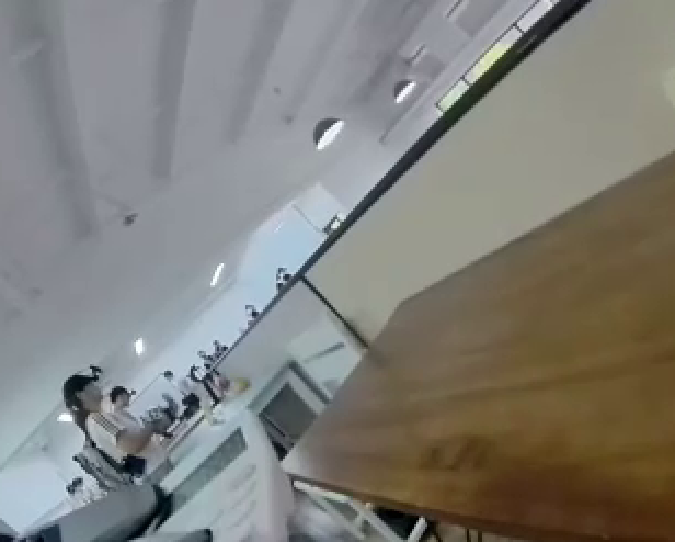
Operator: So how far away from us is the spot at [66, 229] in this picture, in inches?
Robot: Somewhere near 129.6 in.
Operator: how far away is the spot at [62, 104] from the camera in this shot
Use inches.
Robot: Estimated at 92.1 in.
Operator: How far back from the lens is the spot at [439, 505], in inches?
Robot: I'd say 11.1 in.
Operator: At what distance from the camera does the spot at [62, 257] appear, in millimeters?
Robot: About 3449 mm.
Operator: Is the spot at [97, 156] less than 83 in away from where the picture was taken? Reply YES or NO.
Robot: NO
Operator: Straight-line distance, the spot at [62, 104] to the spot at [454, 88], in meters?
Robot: Close to 5.733 m.
